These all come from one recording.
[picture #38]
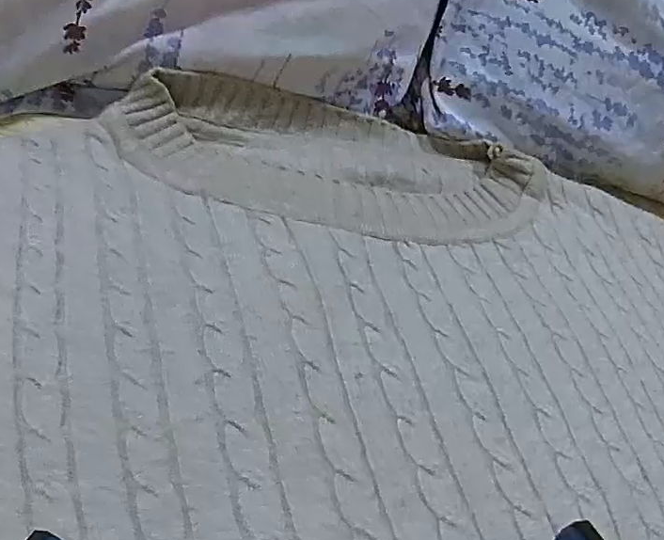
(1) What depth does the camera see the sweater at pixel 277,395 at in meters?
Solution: Approximately 0.169 m
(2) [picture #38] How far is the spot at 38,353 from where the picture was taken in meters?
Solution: Approximately 0.154 m
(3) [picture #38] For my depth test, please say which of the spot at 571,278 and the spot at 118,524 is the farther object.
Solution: The spot at 571,278
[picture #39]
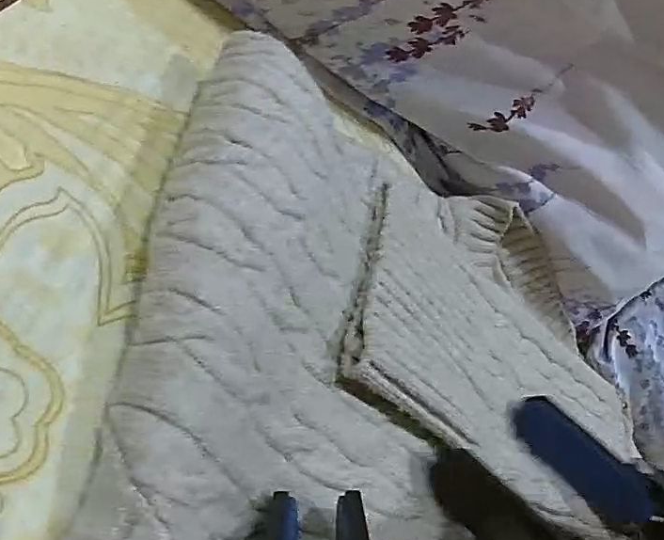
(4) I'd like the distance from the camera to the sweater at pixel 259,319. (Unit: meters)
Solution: Approximately 0.124 m
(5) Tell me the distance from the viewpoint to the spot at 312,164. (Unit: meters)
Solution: Approximately 0.161 m
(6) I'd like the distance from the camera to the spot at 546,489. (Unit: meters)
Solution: Approximately 0.161 m
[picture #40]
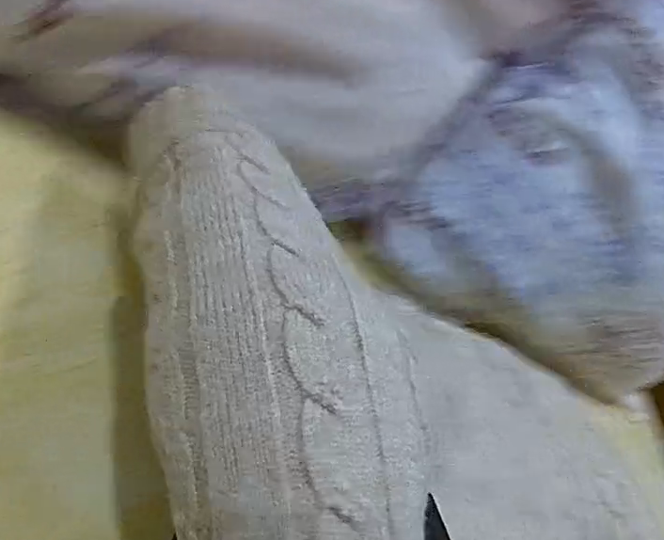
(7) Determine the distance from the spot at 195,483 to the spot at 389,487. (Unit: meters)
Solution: Approximately 0.035 m
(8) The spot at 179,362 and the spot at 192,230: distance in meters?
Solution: Approximately 0.031 m
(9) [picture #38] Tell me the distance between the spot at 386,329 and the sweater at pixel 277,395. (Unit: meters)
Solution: Approximately 0.051 m
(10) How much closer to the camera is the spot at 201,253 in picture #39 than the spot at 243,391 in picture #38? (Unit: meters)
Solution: 0.046 m
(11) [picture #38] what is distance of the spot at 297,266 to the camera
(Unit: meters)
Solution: Approximately 0.212 m
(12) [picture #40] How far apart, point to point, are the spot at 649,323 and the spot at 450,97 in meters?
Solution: Approximately 0.230 m
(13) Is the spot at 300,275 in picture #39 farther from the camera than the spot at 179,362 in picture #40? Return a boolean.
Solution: True
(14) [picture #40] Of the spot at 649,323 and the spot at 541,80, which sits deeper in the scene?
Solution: The spot at 649,323
